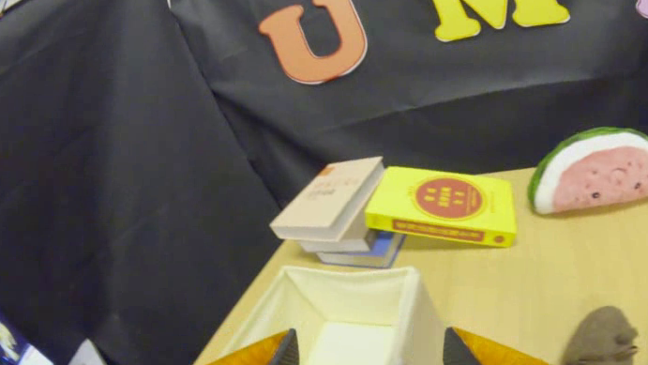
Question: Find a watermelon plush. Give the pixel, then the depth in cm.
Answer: (598, 170), 34.9 cm

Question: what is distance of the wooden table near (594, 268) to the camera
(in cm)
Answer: About 29.1 cm

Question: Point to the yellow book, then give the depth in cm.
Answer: (444, 207), 48.1 cm

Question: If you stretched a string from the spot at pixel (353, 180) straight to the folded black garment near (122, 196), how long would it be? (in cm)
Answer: Not in frame

